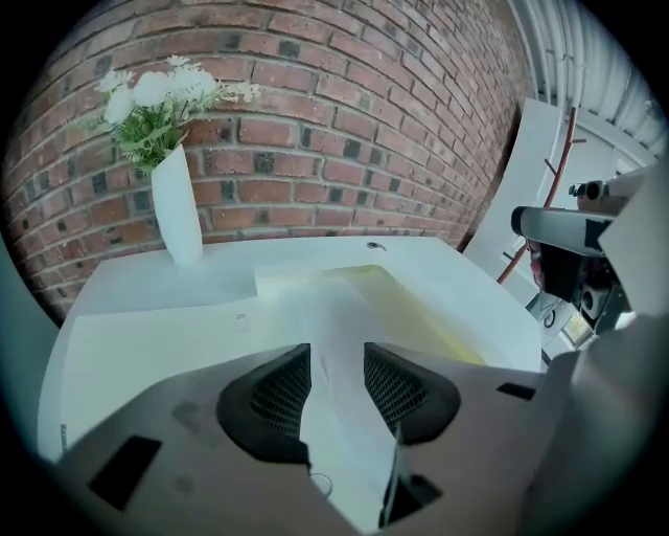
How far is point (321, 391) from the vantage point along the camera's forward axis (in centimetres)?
14.0

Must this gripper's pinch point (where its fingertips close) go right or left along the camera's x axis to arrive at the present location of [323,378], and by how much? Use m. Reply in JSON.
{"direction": "left", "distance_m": 0.023}

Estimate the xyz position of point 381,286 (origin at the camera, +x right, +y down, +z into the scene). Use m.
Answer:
(0.084, 0.037, 0.295)

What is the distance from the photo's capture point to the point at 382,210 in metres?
0.483

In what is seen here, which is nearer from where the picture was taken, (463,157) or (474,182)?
(463,157)

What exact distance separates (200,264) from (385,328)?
342mm

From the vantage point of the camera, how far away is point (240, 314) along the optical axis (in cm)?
18.6

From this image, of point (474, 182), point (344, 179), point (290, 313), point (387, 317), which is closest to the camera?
point (290, 313)

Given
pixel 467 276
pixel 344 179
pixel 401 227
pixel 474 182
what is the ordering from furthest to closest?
pixel 474 182
pixel 401 227
pixel 467 276
pixel 344 179

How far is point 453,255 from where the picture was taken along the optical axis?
56.5 cm

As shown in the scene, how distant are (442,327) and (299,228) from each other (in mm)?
385

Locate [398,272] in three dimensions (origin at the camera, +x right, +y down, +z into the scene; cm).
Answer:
(15.0, 1.4, 36.9)

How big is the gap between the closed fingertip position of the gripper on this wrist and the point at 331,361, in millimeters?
84

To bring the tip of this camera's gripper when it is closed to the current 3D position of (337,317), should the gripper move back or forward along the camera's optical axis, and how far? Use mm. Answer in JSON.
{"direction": "forward", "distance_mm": 112}

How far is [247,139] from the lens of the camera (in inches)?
8.60

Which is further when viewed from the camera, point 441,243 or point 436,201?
point 441,243

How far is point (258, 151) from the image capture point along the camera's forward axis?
9.51 inches

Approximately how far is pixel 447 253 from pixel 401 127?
49.1 centimetres

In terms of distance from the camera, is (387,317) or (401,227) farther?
(401,227)

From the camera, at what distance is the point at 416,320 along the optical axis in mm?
249

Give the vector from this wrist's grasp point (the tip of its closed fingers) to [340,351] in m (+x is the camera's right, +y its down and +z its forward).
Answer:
(-0.004, 0.051, 0.072)

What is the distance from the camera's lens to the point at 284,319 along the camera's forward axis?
198 millimetres

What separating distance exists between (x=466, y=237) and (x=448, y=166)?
835 mm

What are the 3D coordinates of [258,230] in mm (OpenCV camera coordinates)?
(-182, -84, 341)

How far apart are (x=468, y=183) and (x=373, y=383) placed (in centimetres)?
99.7

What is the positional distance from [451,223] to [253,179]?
0.960 m

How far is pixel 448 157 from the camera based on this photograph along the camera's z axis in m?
0.460
